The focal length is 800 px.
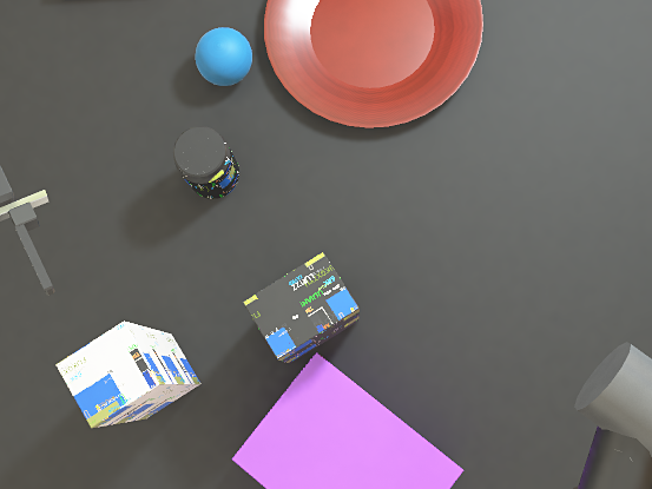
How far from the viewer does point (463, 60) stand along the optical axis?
935 millimetres

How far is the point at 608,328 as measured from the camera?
89.5 centimetres

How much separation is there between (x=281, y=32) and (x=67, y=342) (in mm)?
443

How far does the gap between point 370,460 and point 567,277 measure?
0.30m

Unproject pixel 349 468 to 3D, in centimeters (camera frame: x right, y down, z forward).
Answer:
(2.3, 22.4, 80.1)

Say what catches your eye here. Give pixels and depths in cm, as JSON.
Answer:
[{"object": "box", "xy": [346, 461], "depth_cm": 80.2}, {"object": "plate", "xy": [373, 33], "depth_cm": 95.9}, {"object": "ball", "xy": [223, 57], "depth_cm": 89.7}]

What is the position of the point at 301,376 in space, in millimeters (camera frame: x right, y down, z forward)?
(-26, 135, 818)

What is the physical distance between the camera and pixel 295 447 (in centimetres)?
80.6

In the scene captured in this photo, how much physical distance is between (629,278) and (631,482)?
0.40 m

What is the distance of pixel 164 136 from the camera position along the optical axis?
0.95 meters

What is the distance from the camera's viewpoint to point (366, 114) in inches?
36.60

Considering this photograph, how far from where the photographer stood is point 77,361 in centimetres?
71.2

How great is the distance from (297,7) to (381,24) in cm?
10.2

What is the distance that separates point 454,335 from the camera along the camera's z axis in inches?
35.40

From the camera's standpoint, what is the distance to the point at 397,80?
0.95 metres
